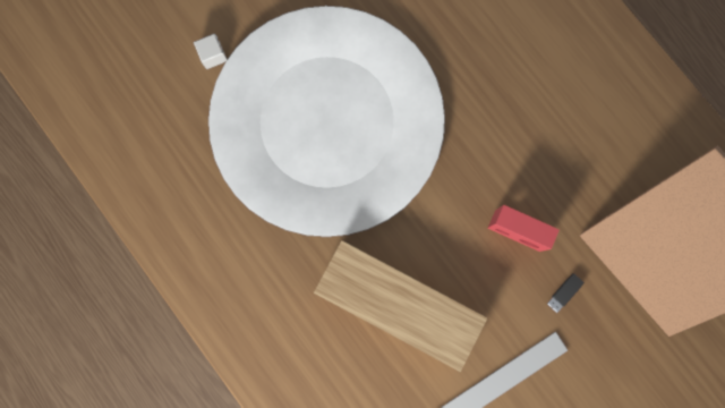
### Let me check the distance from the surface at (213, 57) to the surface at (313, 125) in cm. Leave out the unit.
13.4

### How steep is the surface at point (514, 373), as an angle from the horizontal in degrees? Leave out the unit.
0

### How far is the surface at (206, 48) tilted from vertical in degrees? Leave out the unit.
90

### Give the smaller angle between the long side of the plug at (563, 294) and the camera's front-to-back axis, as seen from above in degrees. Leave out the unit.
44

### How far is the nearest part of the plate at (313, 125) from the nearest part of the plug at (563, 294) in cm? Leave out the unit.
18.5

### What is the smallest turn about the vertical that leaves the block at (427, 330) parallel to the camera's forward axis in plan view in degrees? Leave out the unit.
61

